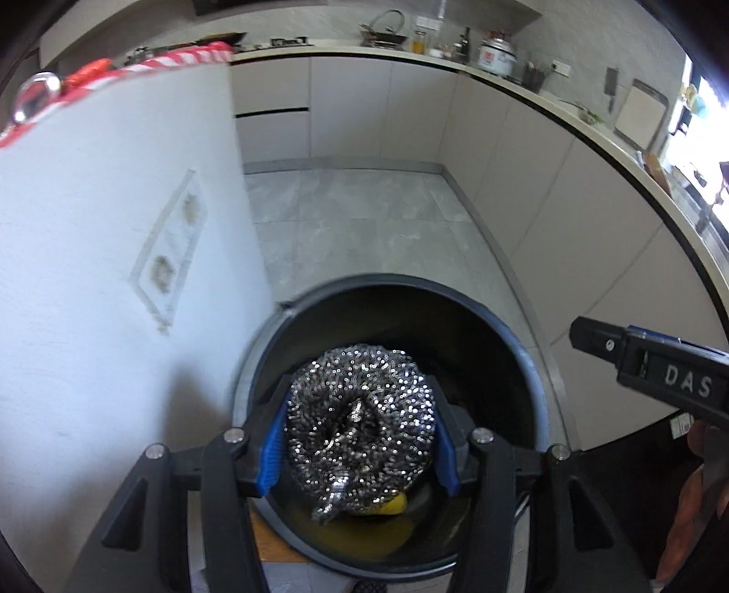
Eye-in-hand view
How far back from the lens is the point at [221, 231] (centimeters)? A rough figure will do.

About 41 cm

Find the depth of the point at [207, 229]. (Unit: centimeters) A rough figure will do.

About 35 cm

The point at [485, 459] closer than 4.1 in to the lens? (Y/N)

Y

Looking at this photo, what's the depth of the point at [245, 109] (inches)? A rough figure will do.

About 46 in

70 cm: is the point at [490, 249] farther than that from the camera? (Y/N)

Y

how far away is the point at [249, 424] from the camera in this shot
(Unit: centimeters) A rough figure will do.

About 8 cm

